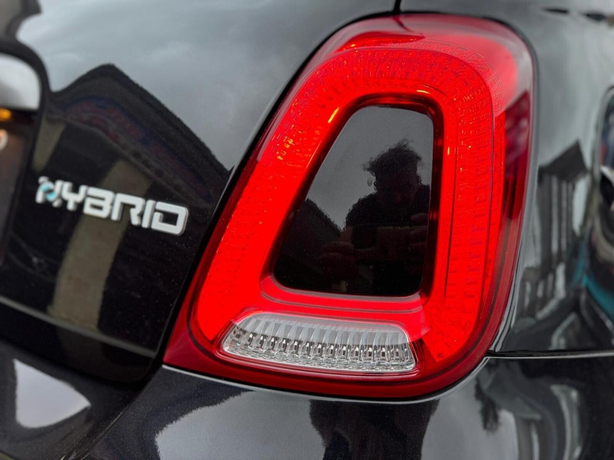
Operator: What's the z-distance of the spot at pixel (486, 27) from the camera?
Robot: I'd estimate 622 millimeters.
Operator: What's the z-distance of the red tail light lens near (459, 220) from the camera?
Robot: I'd estimate 619 millimeters.
Operator: What's the z-distance of the dark inner lens panel near (366, 209) from the camera?
Robot: I'd estimate 626 millimeters.
Operator: What's the z-distance of the spot at pixel (446, 314) from the camera?
Robot: I'd estimate 630 millimeters.
Operator: What's the z-distance of the clear lens section from the camera?
Robot: I'd estimate 644 millimeters.
